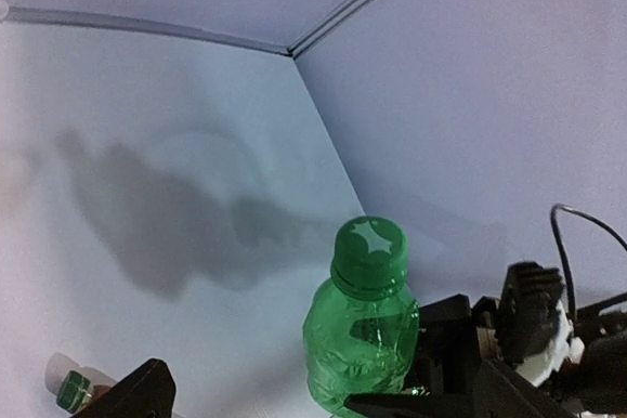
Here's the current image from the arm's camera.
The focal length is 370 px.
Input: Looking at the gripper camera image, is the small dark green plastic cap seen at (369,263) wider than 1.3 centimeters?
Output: Yep.
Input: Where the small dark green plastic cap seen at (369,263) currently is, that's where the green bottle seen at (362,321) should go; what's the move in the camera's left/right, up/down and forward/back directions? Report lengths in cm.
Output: Right by 0.1 centimeters, up by 2.8 centimeters, back by 1.7 centimeters.
